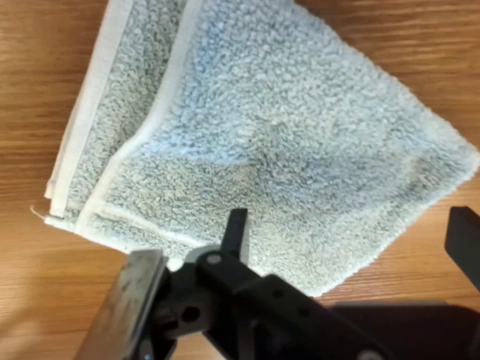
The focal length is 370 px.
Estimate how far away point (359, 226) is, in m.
0.21
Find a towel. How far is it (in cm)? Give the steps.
Position in the image: (242, 114)
Endpoints: (83, 85), (435, 201)
Size in pixels = sqrt((435 - 83)^2 + (201 - 85)^2) = 371 px
Actual size ≈ 18.0 cm
Depth = focal length * actual size / size in pixels = 370 * 18.0 / 371 = 18.0 cm
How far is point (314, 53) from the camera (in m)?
0.15
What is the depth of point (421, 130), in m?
0.17
